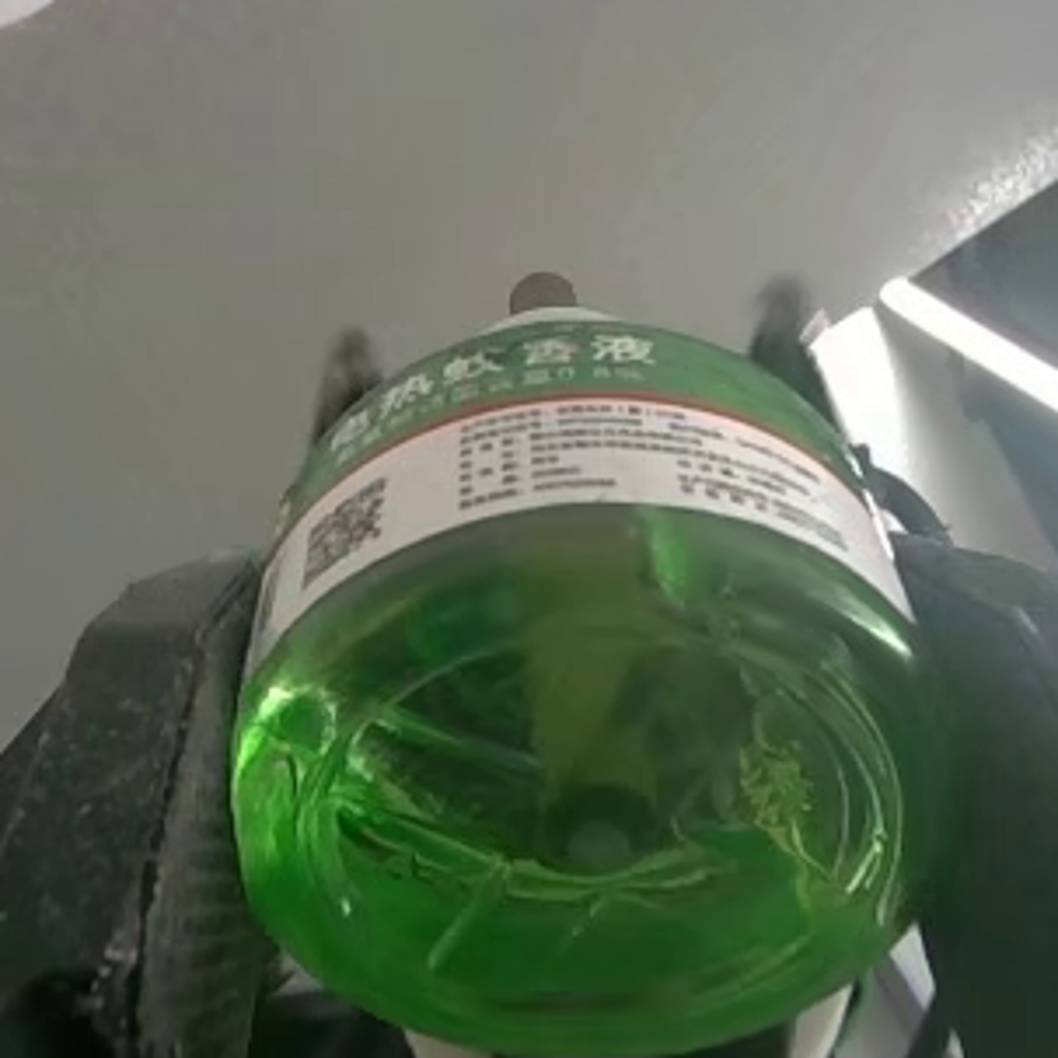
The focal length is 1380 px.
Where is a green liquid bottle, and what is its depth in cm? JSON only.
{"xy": [588, 741], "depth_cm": 7.6}
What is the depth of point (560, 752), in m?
0.076
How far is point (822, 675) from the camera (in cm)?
7.3
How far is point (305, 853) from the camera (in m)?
0.077
